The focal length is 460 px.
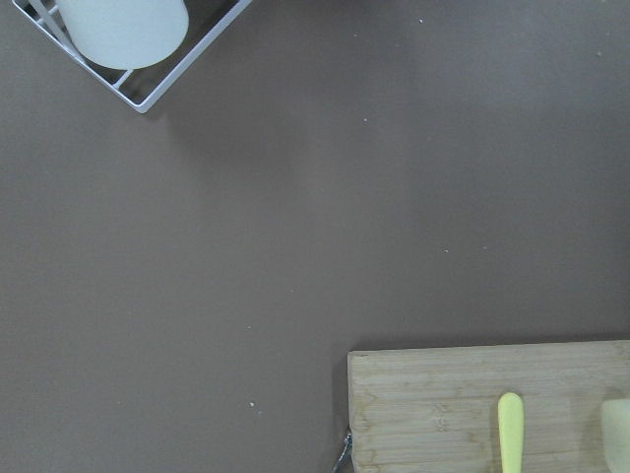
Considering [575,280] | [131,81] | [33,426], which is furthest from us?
[575,280]

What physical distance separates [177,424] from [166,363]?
48mm

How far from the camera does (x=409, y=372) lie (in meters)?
0.37

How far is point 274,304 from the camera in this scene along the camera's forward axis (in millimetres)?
381

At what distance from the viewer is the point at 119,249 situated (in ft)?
1.21

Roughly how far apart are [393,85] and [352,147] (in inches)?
2.80

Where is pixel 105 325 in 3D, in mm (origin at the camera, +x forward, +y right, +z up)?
(362, -166, -68)

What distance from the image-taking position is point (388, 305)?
39.3 centimetres

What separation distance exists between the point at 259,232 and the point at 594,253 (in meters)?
0.31

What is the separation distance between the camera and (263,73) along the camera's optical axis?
403 mm

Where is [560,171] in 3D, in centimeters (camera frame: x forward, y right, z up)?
(43.0, 23.0, 6.3)

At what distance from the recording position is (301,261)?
1.274 ft

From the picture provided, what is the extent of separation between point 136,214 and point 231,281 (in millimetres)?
95

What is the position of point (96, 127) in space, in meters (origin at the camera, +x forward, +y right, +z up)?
(0.379, -0.181, 0.092)

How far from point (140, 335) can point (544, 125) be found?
1.337ft

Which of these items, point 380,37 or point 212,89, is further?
point 380,37

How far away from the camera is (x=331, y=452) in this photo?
1.221 feet

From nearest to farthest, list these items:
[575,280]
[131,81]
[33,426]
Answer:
[33,426] < [131,81] < [575,280]

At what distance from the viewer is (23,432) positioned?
34.5 cm

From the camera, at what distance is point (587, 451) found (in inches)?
15.16

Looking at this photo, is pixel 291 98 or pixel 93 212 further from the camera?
pixel 291 98

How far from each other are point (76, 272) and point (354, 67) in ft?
0.97

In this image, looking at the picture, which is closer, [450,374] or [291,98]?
[450,374]
